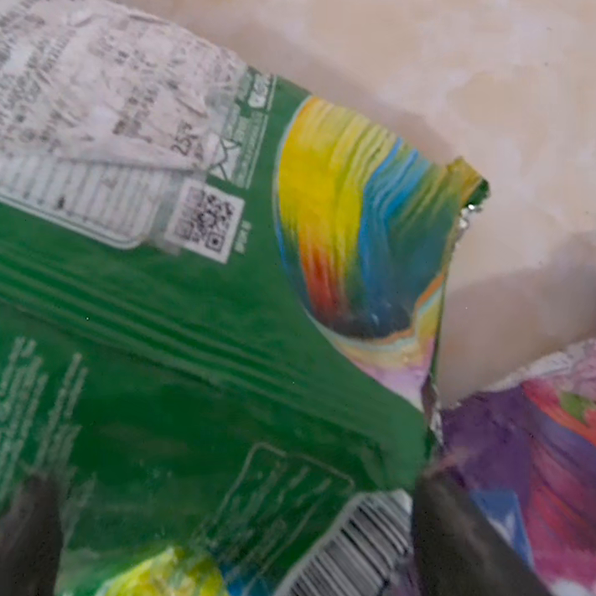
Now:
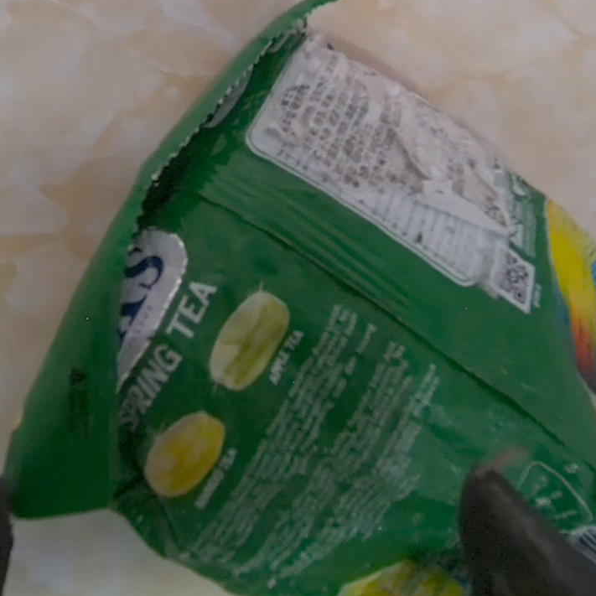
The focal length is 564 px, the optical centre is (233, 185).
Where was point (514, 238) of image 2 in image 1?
[218, 169]
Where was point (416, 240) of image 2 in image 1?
[56, 207]
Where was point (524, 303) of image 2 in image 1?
[221, 251]
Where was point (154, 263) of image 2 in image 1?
out of view
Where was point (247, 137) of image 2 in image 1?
out of view
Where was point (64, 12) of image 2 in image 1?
out of view
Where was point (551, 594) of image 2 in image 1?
on the gripper
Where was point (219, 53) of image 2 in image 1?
out of view
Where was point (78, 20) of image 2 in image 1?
out of view
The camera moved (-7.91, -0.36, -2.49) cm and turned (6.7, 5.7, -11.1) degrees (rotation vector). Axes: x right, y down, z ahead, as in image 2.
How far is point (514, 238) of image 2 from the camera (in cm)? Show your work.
Same point in image 1: (218, 169)
Lens distortion: small
Corrected for the turn = (218, 169) rotated by (-6.7, -5.7, 11.1) degrees = (159, 227)
Disparity in x = 159 - 514 = -355 px
Pixels from centre = 159 - 233 = -74 px
Depth = (focal length × move right - pixels from centre × move ahead) / disparity = (564 × (-7.91) - (-74) × (-2.49)) / (-355) = (-4461.24 - 184.26) / (-355) = -4645.5 / (-355) = 13.1 cm
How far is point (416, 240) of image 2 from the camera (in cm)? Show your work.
Same point in image 1: (56, 207)
Lens distortion: small
Corrected for the turn = (56, 207) rotated by (-6.7, -5.7, 11.1) degrees = (-17, 233)
Disparity in x = -17 - 416 = -433 px
Pixels from centre = -17 - 233 = -250 px
Depth = (focal length × move right - pixels from centre × move ahead) / disparity = (564 × (-7.91) - (-250) × (-2.49)) / (-433) = (-4461.24 - 622.5) / (-433) = -5083.74 / (-433) = 11.7 cm
